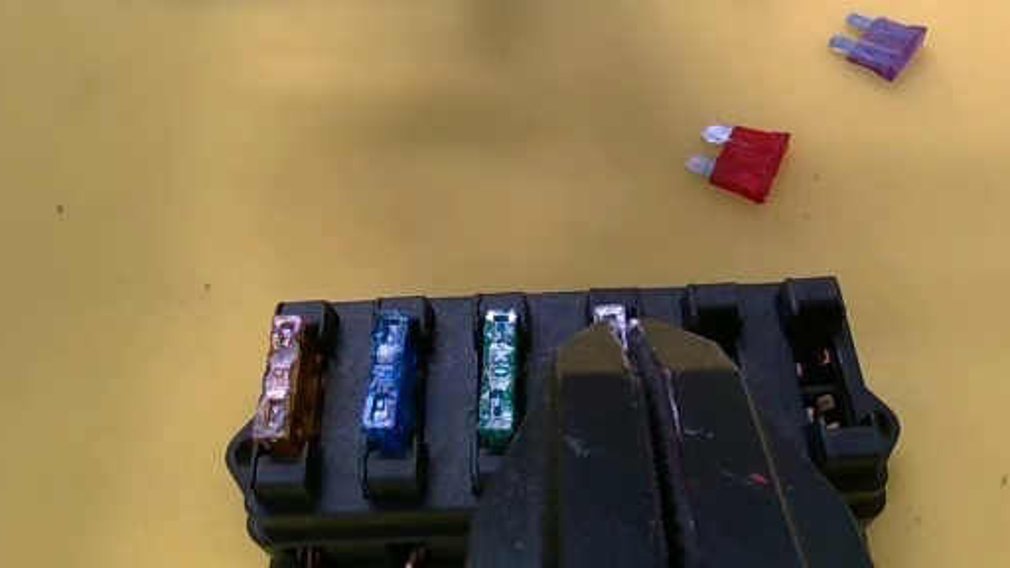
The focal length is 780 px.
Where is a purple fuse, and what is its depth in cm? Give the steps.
Location: (884, 44)
Edge pixels: (847, 23), (912, 57)
Apparent size = √((912 − 847)² + (57 − 23)²) = 73 px
Physical size ≈ 1.7 cm
Depth = focal length × physical size ÷ apparent size = 780 × 1.7 ÷ 73 = 18.2 cm
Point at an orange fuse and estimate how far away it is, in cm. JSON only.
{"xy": [287, 385], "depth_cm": 10.9}
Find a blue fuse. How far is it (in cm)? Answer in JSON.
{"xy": [391, 381], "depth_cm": 10.9}
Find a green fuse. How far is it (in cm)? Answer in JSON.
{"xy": [502, 371], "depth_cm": 11.1}
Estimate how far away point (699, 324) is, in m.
0.12
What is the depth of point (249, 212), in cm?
15.4
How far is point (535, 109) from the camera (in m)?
0.17
